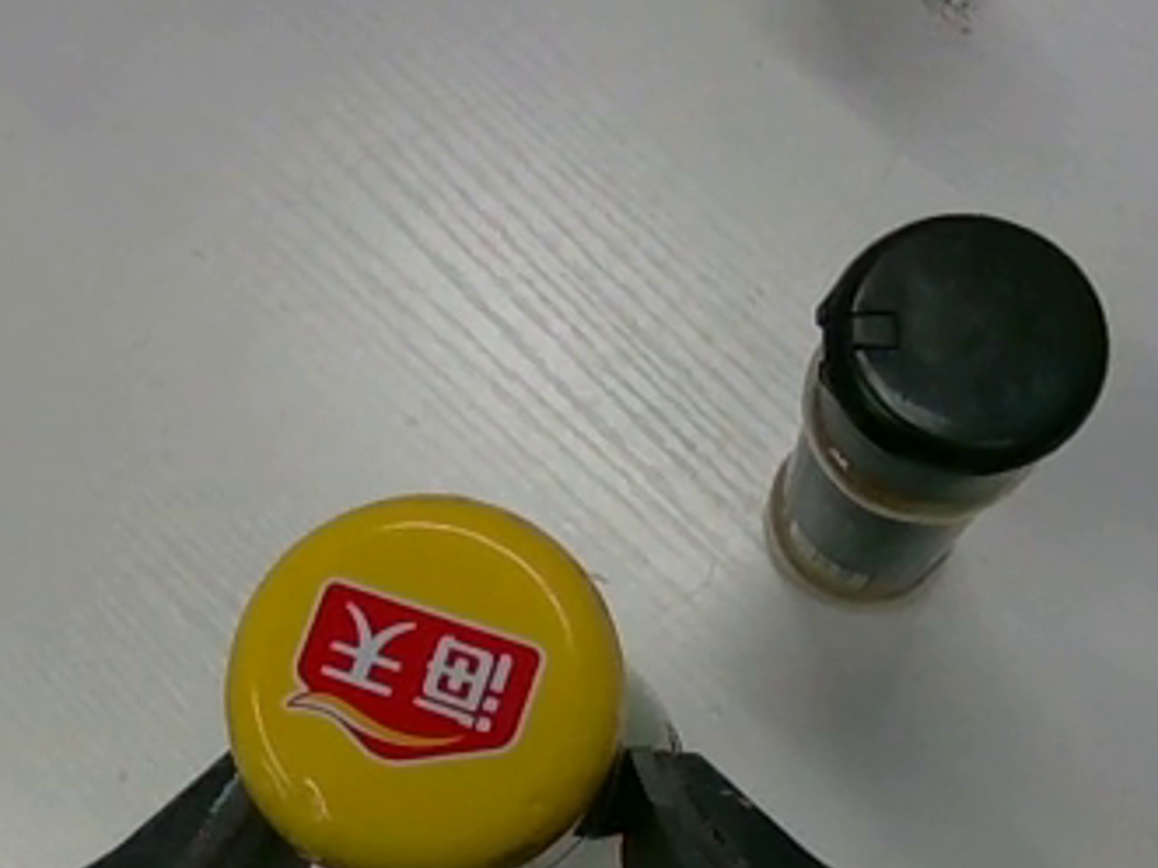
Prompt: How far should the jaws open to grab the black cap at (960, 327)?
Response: 0.040 m.

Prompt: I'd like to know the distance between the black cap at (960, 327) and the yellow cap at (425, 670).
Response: 0.124 m.

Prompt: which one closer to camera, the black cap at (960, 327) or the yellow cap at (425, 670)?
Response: The yellow cap.

